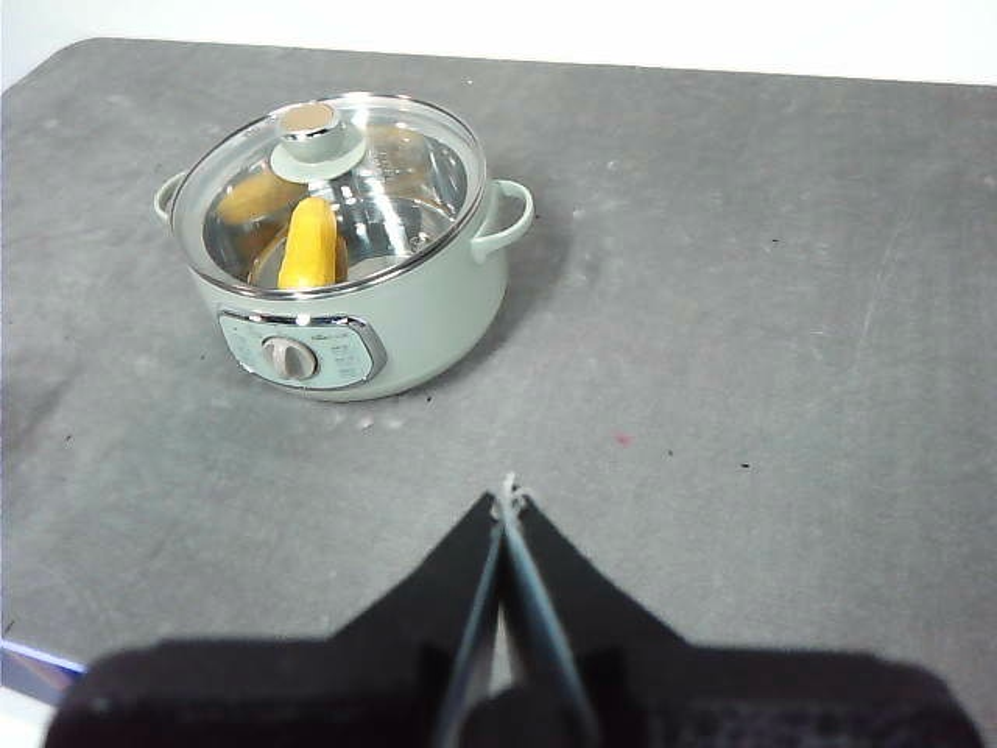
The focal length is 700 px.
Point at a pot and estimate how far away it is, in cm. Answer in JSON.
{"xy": [421, 329], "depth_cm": 50.9}
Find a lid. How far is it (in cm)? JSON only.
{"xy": [391, 178], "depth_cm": 59.5}
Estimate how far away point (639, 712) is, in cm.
5.3
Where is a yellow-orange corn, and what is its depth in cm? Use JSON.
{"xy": [312, 245], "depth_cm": 56.3}
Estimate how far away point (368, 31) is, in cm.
90.4
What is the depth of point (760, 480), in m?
0.494
